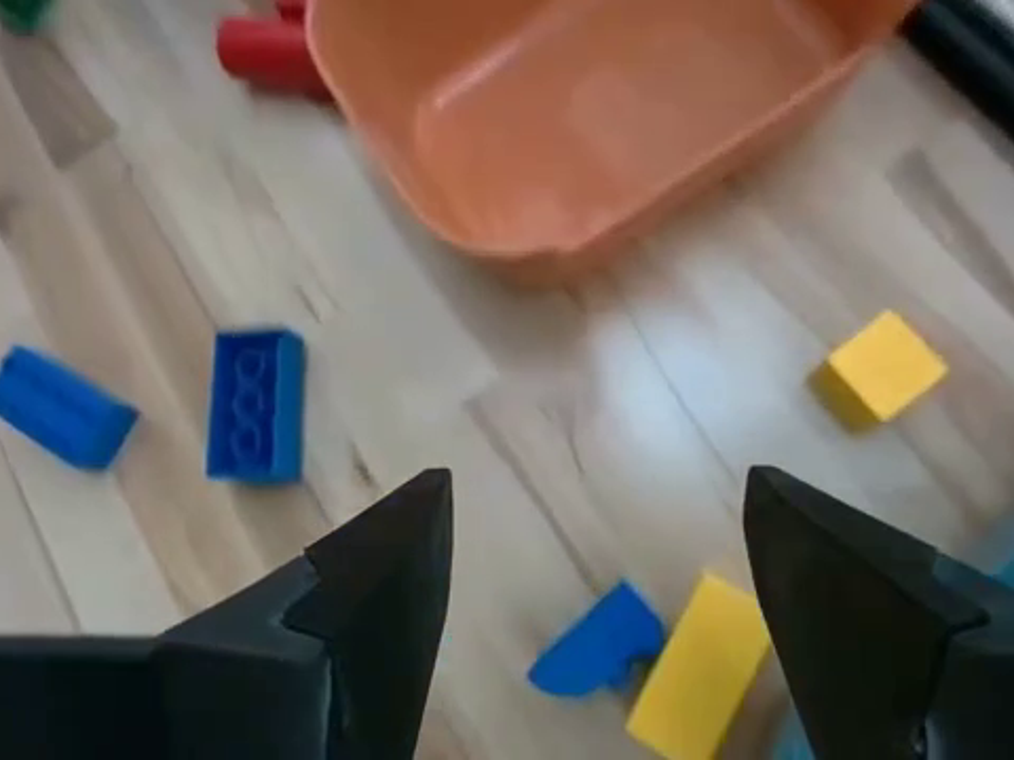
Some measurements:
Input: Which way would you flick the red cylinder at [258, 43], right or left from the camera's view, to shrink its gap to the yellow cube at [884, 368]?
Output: right
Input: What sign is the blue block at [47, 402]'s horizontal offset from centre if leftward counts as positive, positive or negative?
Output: positive
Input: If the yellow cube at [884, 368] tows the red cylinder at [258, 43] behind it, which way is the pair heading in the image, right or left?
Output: right
